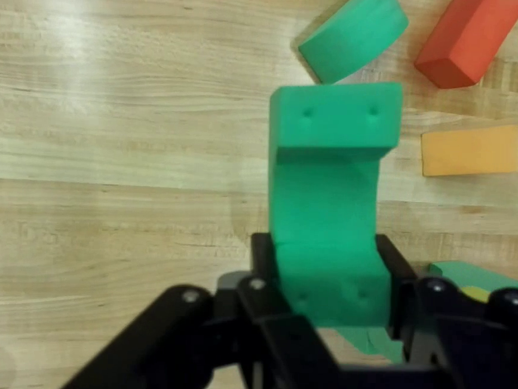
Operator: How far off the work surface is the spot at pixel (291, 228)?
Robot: It's 6.9 in up.
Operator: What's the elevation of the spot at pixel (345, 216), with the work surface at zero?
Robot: It's 7.2 in up.
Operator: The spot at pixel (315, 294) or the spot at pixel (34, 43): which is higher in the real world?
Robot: The spot at pixel (315, 294) is higher.
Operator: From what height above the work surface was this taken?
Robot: The camera is at 12.4 in.
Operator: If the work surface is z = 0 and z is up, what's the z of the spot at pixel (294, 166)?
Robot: It's 6.9 in up.
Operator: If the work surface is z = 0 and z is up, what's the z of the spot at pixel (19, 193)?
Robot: It's 0.0 in up.
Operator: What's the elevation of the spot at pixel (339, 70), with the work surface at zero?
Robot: Its height is 0.9 in.
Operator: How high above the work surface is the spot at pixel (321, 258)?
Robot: Its height is 7.3 in.
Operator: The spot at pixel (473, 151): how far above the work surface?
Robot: It's 1.2 in up.
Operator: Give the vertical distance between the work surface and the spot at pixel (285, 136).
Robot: It's 7.3 in up.
